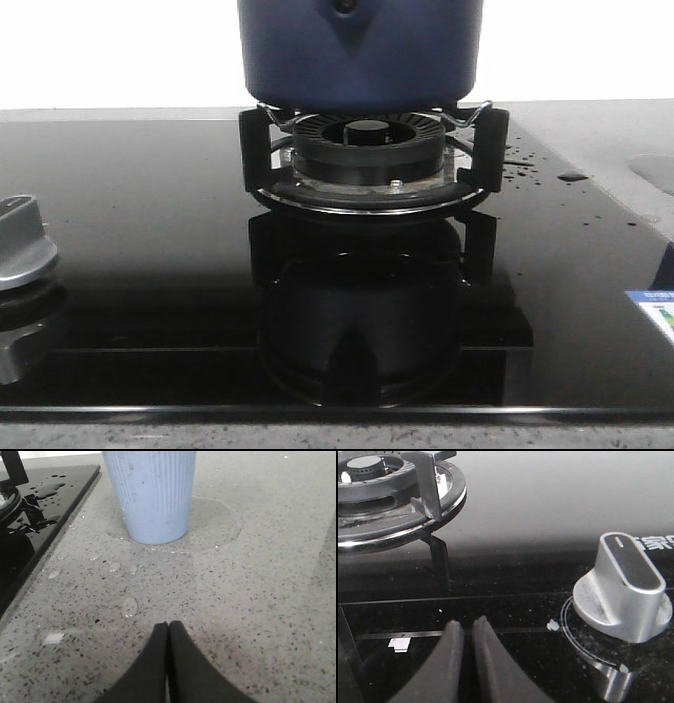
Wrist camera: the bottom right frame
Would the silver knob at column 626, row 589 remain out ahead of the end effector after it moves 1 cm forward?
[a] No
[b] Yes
b
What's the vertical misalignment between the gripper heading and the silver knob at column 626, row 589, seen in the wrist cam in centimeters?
Up: 1.1 cm.
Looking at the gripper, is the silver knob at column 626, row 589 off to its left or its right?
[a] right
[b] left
a
